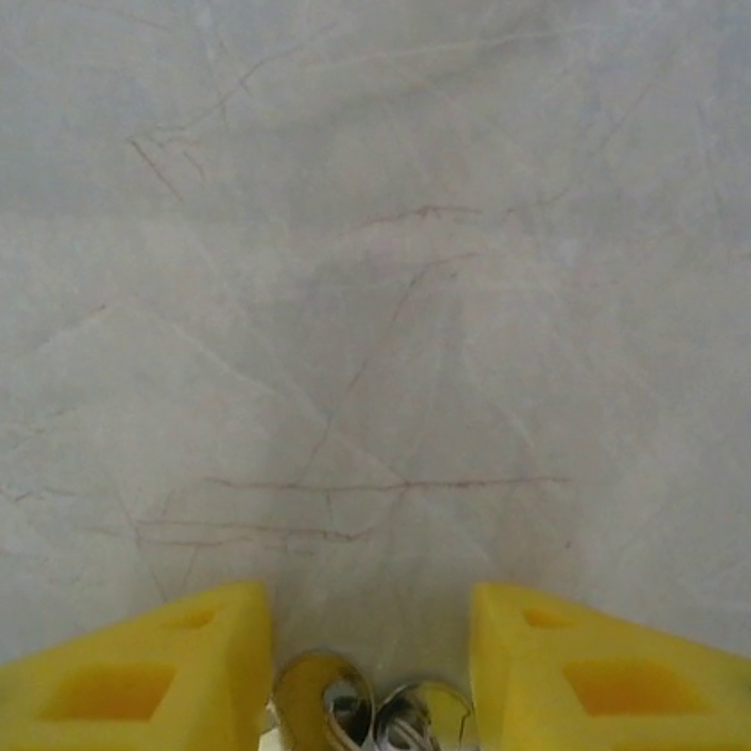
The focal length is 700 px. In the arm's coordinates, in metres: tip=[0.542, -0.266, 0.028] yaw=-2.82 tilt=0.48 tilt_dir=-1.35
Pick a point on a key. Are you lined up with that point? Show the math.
Key: at (335, 719)
Going straight down, the gripper lands at: (367, 618)
Offset right in the image ≈ -0.004 m
Offset up in the image ≈ -0.013 m
Image right, in the arm's axes = (cos(yaw), sin(yaw)) = (cos(-2.82), sin(-2.82)) = (-0.949, -0.316)
Image up, in the arm's axes = (-sin(yaw), cos(yaw)) = (0.316, -0.949)
Move = offset right · image right + offset up · image up = -0.004 · (-0.949, -0.316) + (-0.013) · (0.316, -0.949) = (0.000, 0.014) m
New position = tip + move = (0.542, -0.266) + (0.000, 0.014) = (0.542, -0.252) m
Distance to move = √(0.000² + 0.014²) = 0.014 m
Lined up (within 0.02 m)? 0.014 < 0.02, so yes
